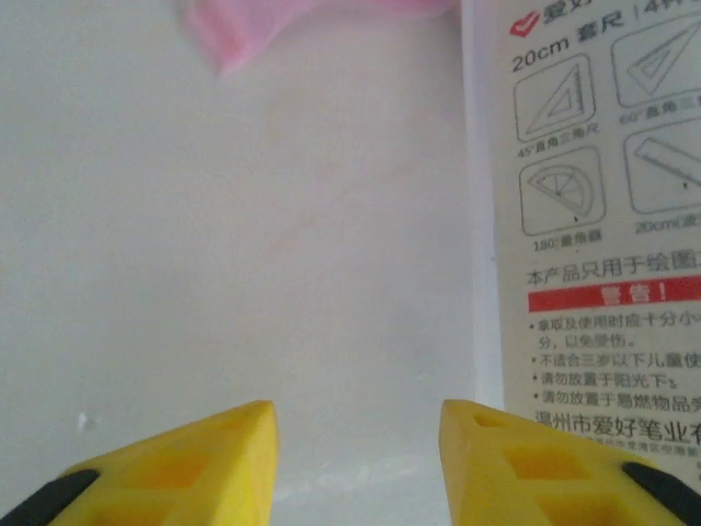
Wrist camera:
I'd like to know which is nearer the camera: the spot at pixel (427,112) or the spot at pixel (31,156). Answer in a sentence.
I'd say the spot at pixel (31,156).
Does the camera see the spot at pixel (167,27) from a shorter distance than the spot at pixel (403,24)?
Yes.
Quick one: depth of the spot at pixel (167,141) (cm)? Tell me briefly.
15.6 centimeters from the camera.
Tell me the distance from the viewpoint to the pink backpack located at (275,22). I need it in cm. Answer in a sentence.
The pink backpack located at (275,22) sits about 17.5 centimeters away.
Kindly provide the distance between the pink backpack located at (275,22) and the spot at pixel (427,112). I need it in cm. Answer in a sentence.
My estimate is 7.6 centimeters.
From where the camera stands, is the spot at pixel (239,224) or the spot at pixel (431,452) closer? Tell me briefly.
Closer: the spot at pixel (239,224)
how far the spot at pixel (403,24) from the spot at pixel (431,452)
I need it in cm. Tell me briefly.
roughly 19.4 centimeters
